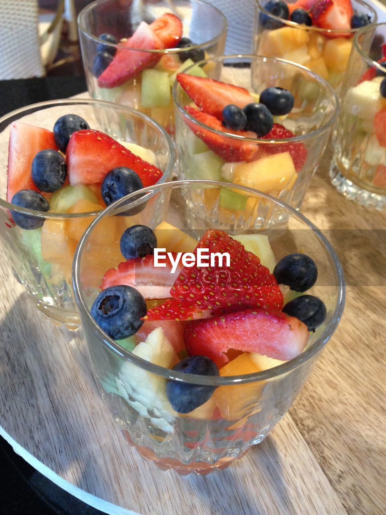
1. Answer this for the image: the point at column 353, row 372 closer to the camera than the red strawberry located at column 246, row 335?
no
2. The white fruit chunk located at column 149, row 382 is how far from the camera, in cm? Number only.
22.8
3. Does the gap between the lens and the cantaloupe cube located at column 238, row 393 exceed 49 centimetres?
no
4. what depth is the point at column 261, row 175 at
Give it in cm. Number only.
33.2
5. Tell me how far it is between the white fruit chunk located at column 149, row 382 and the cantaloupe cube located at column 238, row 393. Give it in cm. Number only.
2.7
